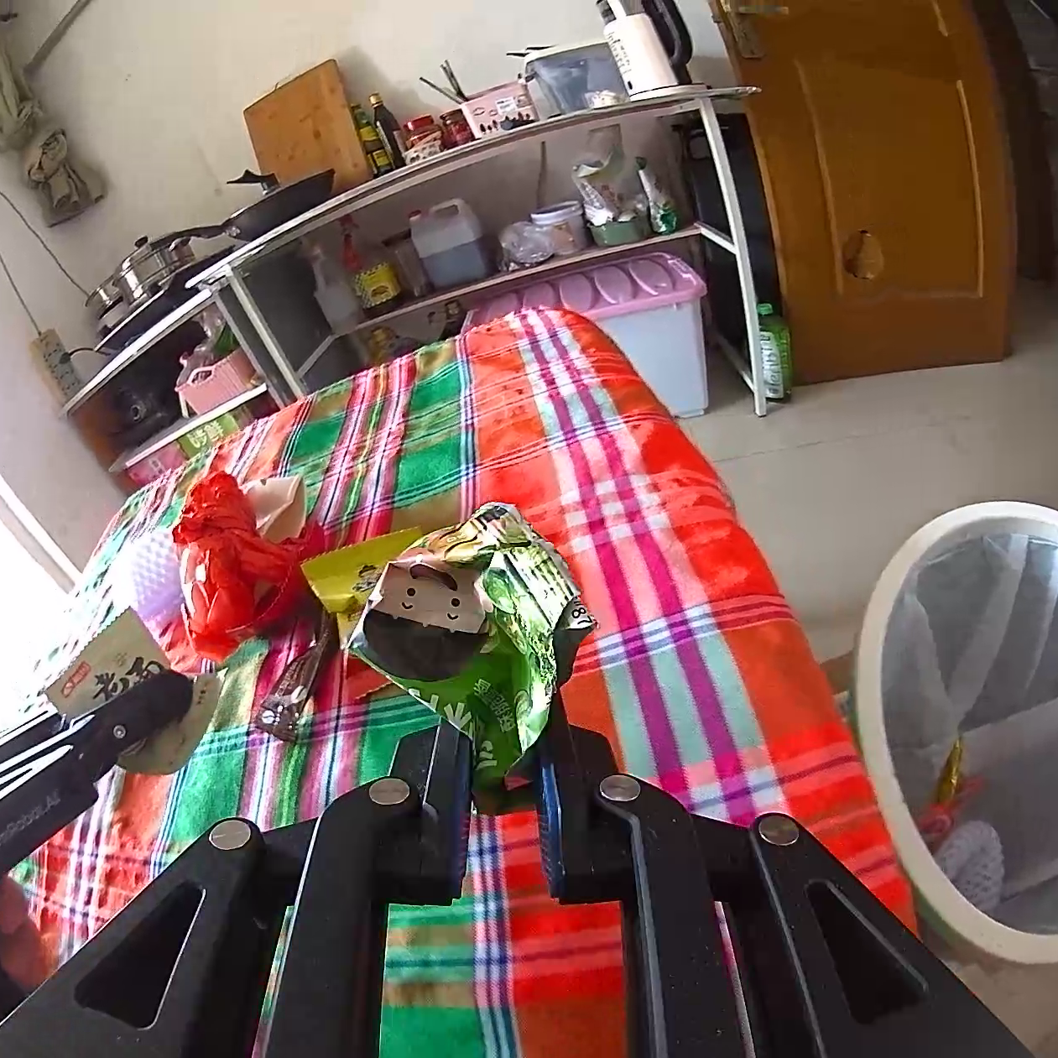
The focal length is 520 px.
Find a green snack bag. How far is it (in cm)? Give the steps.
Pixel: (479, 621)
Endpoints: (407, 549), (549, 710)
Apparent size = √((549 − 407)² + (710 − 549)²) = 215 px
Physical size ≈ 4.0 cm
Depth = focal length × physical size ÷ apparent size = 520 × 4.0 ÷ 215 = 9.7 cm
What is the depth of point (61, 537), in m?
1.051
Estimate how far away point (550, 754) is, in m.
0.086
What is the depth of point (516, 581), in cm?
9.1
